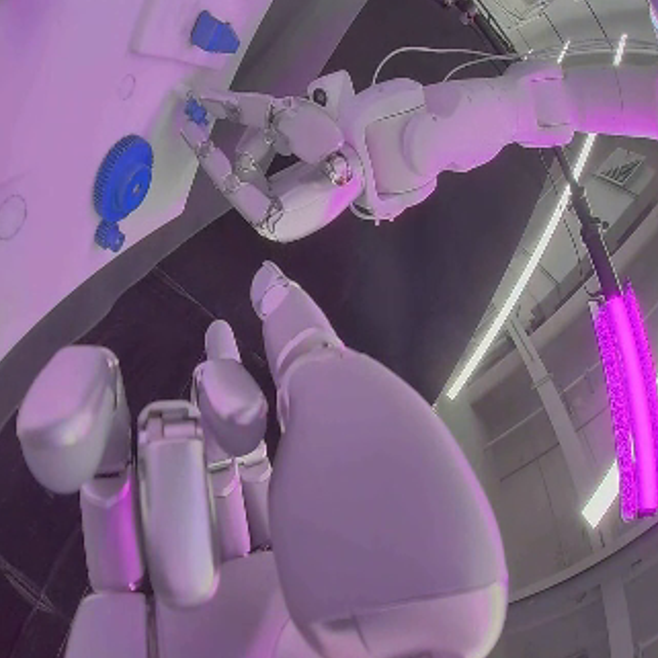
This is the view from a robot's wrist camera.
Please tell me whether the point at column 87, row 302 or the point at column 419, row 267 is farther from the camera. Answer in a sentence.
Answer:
As for the point at column 87, row 302 and the point at column 419, row 267, the farther away is the point at column 419, row 267.
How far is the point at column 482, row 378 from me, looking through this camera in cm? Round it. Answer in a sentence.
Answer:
Along the camera's viewing axis, the point at column 482, row 378 is 280 cm out.
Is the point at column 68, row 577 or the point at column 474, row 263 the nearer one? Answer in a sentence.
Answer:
When the point at column 68, row 577 and the point at column 474, row 263 are compared by distance to the camera, the closer is the point at column 68, row 577.
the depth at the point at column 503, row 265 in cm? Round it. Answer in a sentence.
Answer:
Seen from the camera, the point at column 503, row 265 lies at a depth of 100 cm.
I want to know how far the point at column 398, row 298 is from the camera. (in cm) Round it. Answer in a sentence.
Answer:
The depth of the point at column 398, row 298 is 100 cm.
